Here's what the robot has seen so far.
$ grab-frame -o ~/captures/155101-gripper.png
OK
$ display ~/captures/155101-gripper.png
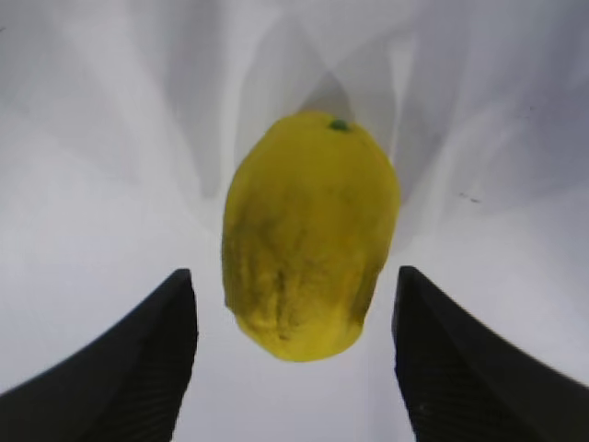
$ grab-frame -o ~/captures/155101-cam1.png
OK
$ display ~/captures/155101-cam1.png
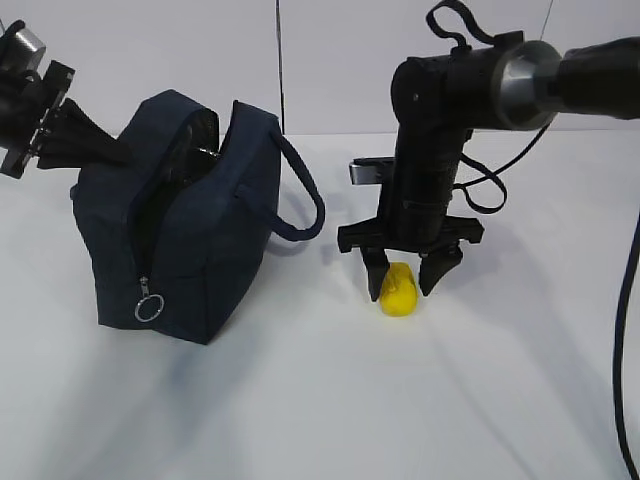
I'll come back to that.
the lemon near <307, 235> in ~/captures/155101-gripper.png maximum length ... 6 centimetres
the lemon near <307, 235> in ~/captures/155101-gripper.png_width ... 4 centimetres
